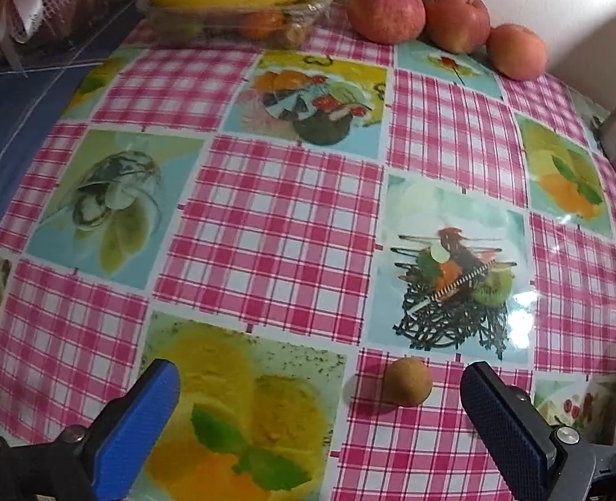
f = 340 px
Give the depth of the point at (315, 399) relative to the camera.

0.170 m

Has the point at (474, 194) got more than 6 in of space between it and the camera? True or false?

true

